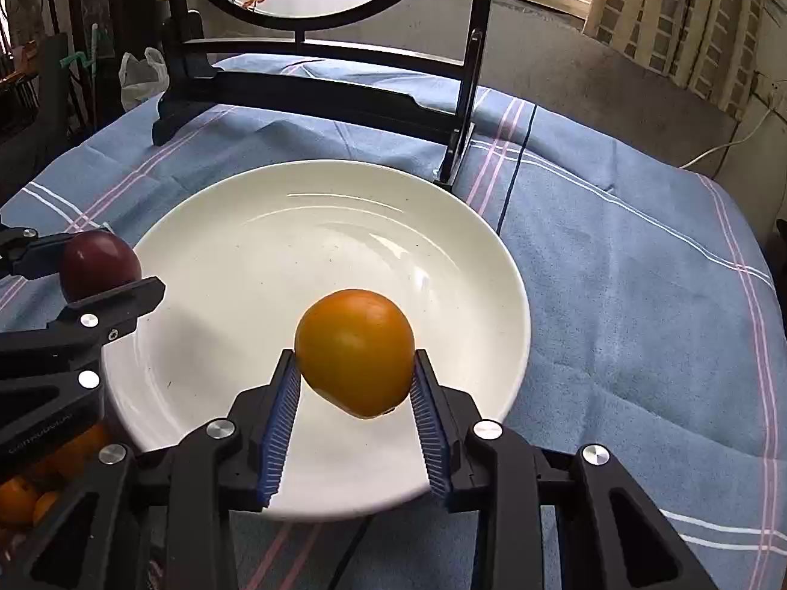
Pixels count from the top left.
Can I get the width of the yellow-orange tomato near column 354, row 338?
a: 0.8 inches
b: 1.5 inches
c: 2.8 inches
d: 0.5 inches
Answer: b: 1.5 inches
Please report the distance between the lens and the yellow-orange tomato near column 354, row 338.
a: 16.2 inches
b: 4.0 inches
c: 8.1 inches
Answer: b: 4.0 inches
Estimate the camera's range to the white plate near column 240, row 257.
a: 22.5 inches
b: 10.1 inches
c: 15.1 inches
d: 33.6 inches
Answer: b: 10.1 inches
